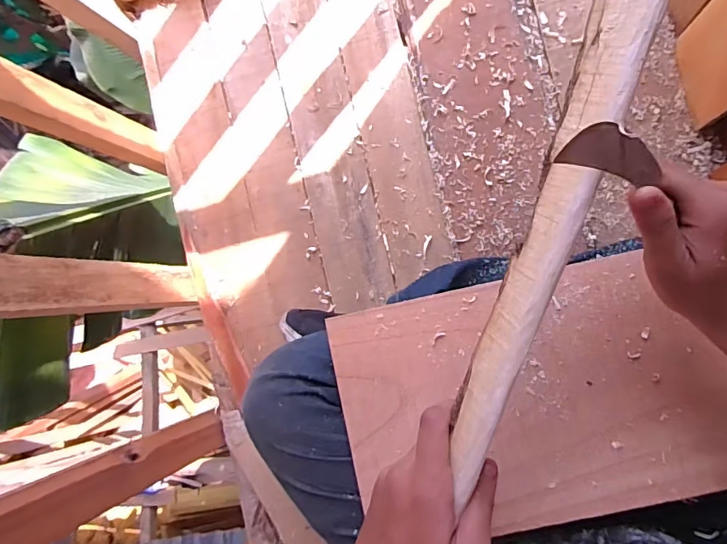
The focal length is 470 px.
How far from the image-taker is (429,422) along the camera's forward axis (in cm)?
29.7

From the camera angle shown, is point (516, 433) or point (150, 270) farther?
point (150, 270)

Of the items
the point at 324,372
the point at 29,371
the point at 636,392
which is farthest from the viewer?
the point at 29,371

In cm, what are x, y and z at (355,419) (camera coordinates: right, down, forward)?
(-0.4, 12.8, 41.8)

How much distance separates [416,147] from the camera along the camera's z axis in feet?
2.093

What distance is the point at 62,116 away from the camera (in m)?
0.572

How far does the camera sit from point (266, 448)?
45.5 centimetres

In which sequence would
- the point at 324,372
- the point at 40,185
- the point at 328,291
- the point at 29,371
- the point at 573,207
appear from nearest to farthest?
the point at 573,207 < the point at 324,372 < the point at 328,291 < the point at 29,371 < the point at 40,185

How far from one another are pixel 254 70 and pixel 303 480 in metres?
0.552

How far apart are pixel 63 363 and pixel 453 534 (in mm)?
828

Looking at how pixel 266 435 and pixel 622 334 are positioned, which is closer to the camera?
pixel 622 334

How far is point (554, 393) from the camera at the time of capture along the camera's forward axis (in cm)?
38.1

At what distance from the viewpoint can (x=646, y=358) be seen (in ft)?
1.204

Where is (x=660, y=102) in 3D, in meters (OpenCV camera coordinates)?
(0.377, -0.216, 0.550)

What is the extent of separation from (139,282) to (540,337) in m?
0.485

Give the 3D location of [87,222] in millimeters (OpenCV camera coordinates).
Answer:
(-477, -89, 909)

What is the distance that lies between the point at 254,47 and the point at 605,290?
59.1 cm

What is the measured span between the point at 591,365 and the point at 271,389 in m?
0.280

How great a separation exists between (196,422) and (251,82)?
0.476m

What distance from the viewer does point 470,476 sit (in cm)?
27.9

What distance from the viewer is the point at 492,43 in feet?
2.012

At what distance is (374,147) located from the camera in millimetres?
657
